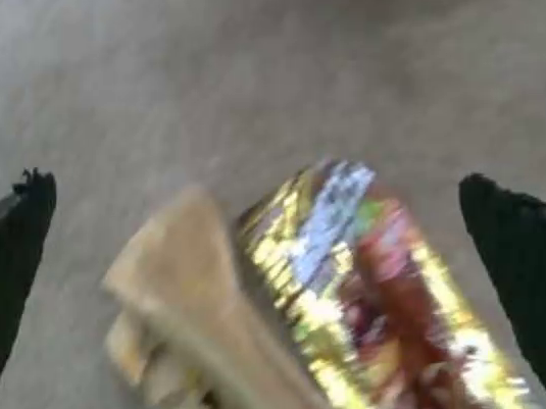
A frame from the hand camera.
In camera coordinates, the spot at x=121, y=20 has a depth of 12.6 in.
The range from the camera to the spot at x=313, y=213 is 9.4 in.
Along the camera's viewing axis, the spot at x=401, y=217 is 9.2 in out.
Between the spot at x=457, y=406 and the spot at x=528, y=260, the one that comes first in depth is the spot at x=528, y=260.
